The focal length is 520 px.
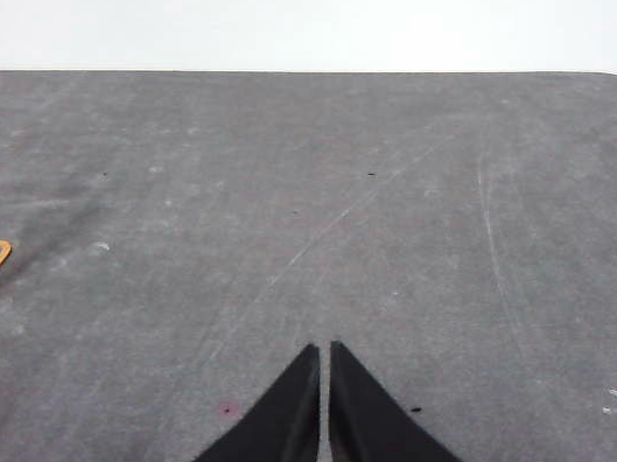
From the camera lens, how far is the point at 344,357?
111 mm

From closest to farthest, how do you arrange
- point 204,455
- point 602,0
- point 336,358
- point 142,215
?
point 204,455 < point 336,358 < point 142,215 < point 602,0

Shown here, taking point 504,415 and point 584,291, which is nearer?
point 504,415

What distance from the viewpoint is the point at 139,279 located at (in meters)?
0.33

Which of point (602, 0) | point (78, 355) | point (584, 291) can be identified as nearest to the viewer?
point (78, 355)

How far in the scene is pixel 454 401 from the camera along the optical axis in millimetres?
251

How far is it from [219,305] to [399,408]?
0.756ft

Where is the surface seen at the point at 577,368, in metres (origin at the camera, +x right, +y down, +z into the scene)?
(0.139, 0.071, 0.269)

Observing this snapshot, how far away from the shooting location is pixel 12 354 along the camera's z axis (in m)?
0.28

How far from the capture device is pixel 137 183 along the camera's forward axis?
0.43m

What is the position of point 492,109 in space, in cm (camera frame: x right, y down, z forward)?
(20.4, -13.5, 57.9)

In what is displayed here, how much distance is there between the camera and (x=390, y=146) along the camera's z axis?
19.54 inches

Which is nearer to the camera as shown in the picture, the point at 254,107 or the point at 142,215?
the point at 142,215

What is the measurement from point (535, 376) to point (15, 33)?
69.2 centimetres

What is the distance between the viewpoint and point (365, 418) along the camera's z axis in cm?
8.6

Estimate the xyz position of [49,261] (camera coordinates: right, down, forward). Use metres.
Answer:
(-0.167, 0.020, 0.345)

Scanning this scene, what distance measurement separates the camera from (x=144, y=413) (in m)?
0.25

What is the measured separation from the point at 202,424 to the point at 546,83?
1.989 ft

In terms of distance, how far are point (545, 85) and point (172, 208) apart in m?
0.49

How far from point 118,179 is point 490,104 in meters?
0.40

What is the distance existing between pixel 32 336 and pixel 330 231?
0.19 meters

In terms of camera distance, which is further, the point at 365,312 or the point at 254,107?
the point at 254,107

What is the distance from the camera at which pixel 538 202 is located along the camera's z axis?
41.0 cm
